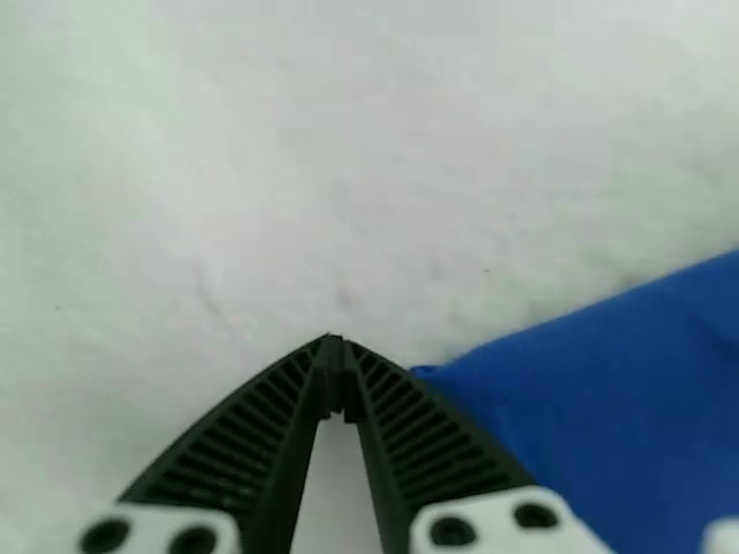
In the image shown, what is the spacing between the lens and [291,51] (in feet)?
0.37

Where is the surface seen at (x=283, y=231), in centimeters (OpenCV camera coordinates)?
(-1.9, -1.0, 11.8)

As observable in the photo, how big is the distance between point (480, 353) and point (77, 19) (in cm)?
11.5

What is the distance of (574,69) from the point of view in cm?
11.0

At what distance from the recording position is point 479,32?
0.360 ft

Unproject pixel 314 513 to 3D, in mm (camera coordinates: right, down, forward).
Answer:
(-13, 59, 130)

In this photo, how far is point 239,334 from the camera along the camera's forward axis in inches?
4.83

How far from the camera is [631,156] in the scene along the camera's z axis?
0.11m

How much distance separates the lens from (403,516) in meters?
0.08

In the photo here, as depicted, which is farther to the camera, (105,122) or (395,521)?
(105,122)

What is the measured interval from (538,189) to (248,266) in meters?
0.07

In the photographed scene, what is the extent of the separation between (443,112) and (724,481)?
10.6 cm

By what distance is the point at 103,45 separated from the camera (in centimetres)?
11.3

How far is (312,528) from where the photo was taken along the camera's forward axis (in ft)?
0.43

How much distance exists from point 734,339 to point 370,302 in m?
0.08

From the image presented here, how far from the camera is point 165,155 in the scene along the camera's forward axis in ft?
0.38

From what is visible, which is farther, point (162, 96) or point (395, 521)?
point (162, 96)

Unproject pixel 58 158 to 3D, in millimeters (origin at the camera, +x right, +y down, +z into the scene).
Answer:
(-70, -26, 117)

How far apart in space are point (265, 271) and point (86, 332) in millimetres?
46

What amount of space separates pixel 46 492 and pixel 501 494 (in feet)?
0.38
